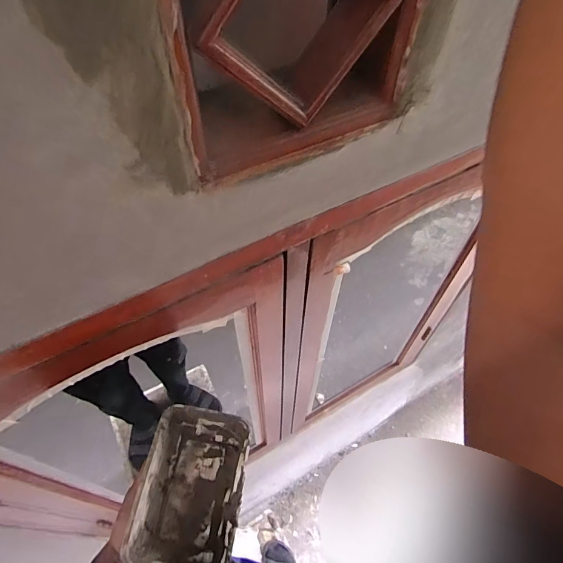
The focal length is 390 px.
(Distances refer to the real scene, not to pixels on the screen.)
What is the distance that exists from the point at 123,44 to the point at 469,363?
282 mm

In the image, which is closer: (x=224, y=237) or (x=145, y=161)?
(x=145, y=161)

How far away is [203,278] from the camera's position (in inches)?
18.18

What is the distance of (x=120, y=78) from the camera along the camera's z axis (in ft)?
0.804

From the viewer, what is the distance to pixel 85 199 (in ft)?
0.976

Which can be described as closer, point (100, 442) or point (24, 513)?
point (24, 513)

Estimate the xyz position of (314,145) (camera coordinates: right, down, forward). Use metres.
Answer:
(0.033, -0.139, 0.387)

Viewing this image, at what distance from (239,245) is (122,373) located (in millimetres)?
1008

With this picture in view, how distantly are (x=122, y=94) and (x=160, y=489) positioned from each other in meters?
0.453

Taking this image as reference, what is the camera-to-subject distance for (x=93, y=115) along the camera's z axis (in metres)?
0.254

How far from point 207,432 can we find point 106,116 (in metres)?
0.419

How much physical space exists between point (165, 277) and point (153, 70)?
0.223 m

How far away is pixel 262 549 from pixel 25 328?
1378 millimetres

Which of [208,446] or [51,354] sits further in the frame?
[208,446]

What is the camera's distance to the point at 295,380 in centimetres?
94.9

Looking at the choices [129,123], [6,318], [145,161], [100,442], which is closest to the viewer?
[129,123]

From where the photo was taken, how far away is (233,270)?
1.586ft

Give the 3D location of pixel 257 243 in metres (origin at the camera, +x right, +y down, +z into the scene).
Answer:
(-0.029, -0.046, 0.464)

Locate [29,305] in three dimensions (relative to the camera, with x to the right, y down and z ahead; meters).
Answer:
(-0.228, 0.021, 0.347)

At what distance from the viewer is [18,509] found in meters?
0.631

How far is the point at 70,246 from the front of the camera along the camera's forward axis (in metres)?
0.320

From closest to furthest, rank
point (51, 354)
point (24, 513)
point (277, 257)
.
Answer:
point (51, 354)
point (277, 257)
point (24, 513)

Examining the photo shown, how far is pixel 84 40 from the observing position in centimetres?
21.8
